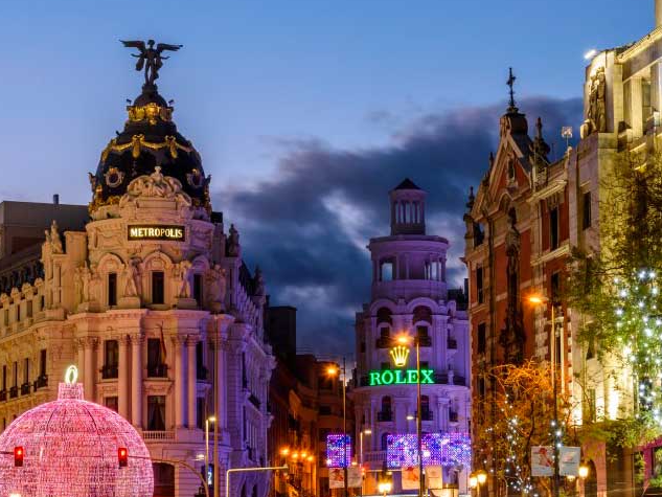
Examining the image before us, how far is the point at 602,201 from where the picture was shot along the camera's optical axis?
6447 cm

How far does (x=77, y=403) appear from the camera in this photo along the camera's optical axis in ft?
249

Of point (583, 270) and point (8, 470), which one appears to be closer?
point (583, 270)

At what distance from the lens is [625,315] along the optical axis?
162 ft

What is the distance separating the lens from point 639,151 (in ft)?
226

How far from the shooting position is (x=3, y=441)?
74.0 m

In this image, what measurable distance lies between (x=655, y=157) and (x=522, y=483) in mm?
19089

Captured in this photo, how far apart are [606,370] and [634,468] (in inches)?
168

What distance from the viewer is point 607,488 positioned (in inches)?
2781

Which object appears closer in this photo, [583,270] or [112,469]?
[583,270]

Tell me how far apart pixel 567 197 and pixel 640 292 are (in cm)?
2908

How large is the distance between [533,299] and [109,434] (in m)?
21.9

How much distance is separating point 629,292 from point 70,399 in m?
33.9

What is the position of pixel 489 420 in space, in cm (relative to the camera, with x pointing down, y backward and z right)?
(798, -7890, 739)

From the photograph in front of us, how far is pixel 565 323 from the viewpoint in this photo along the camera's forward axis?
2989 inches

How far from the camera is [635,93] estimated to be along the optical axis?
235 feet

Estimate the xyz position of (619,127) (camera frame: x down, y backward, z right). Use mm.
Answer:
(-5159, -72251, 12272)

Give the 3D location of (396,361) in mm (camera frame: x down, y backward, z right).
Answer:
(4536, -68256, 2646)

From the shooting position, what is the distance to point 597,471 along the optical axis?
236 ft

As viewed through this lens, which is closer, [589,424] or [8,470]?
[589,424]

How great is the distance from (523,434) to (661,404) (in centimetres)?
2399
